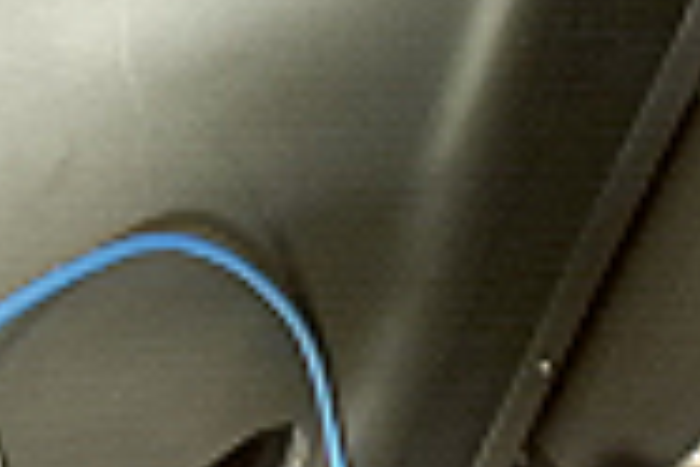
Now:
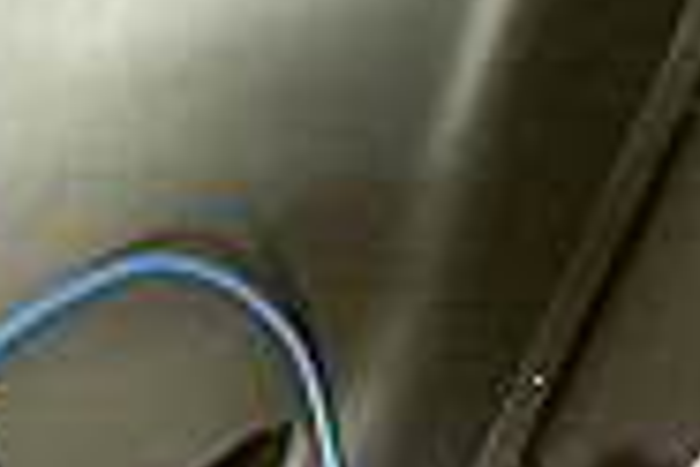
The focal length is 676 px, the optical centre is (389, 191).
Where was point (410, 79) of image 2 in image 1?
[416, 65]
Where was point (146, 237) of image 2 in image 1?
[153, 220]
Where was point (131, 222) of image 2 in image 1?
[137, 206]
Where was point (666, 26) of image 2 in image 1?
[673, 11]
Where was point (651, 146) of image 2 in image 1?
[658, 132]
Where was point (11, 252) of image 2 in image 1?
[17, 235]
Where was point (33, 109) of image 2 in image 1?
[41, 92]
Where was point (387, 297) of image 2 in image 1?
[392, 285]
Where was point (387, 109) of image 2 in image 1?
[393, 95]
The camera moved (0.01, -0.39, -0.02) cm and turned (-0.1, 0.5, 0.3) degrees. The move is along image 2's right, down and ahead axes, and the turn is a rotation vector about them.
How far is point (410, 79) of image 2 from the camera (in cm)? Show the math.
Match in image 1: (416, 65)
Lens distortion: small
With the camera's turn undone = (416, 65) rotated by (0.1, -0.5, -0.3) degrees = (409, 64)
Parallax in y = 64 - 79 = -15 px
Pixels from centre = 64 - 191 = -127 px
Depth = (focal length · move down - pixels from centre · move ahead) / parallax = (676 · (-0.39) - (-127) · (-0.02)) / (-15) = (-263.64 - 2.54) / (-15) = -266.18 / (-15) = 17.7 cm
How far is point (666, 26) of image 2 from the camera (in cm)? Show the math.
Match in image 1: (673, 11)
Lens distortion: small
With the camera's turn undone = (673, 11) rotated by (0.1, -0.5, -0.3) degrees = (665, 9)
Parallax in y = 9 - 26 = -17 px
Pixels from centre = 9 - 191 = -182 px
Depth = (focal length · move down - pixels from centre · move ahead) / parallax = (676 · (-0.39) - (-182) · (-0.02)) / (-17) = (-263.64 - 3.64) / (-17) = -267.28 / (-17) = 15.7 cm
